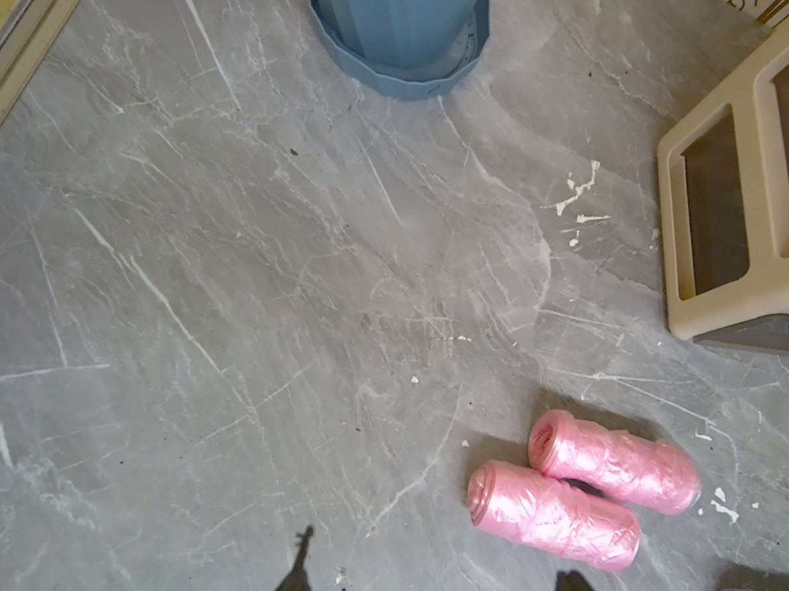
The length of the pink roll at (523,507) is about 104 millimetres.
